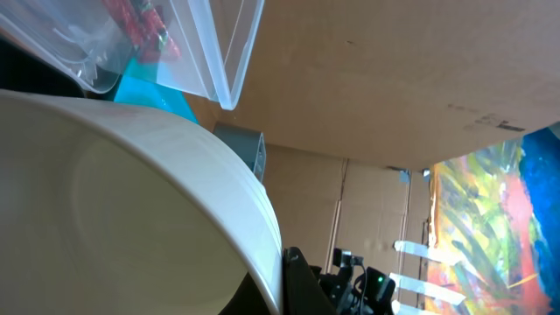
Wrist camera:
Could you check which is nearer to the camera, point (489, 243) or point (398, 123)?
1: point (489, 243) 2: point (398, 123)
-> 2: point (398, 123)
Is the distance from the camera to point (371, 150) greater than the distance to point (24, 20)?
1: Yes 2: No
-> 1: Yes
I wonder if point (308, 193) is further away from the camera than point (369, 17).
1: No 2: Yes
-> 2: Yes
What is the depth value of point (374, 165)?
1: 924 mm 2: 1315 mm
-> 2: 1315 mm
